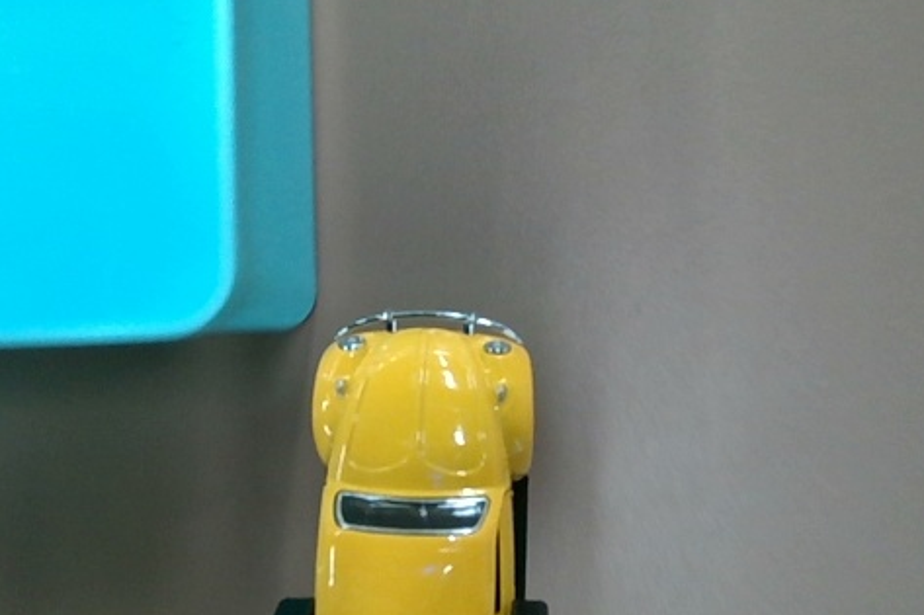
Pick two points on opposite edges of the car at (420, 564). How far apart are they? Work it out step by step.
Physical size ≈ 4.2 cm
Edges: (318, 562), (519, 566)
Size in the image = √((519 - 318)² + (566 - 562)²) = 201 px
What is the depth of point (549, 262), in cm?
26.8
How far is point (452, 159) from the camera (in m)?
0.271
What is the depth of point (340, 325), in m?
0.274
